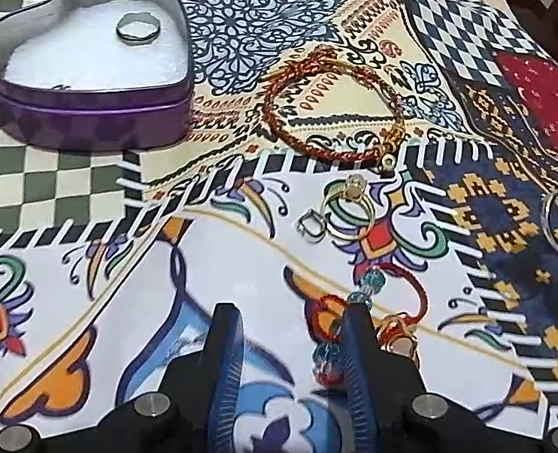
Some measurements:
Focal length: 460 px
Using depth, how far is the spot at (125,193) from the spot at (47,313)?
about 0.060m
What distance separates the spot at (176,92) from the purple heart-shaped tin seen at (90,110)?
about 0.035m
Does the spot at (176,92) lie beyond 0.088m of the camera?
yes
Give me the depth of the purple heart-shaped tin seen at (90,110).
about 0.166m
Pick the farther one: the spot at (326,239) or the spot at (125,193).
the spot at (125,193)
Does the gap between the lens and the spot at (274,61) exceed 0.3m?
no
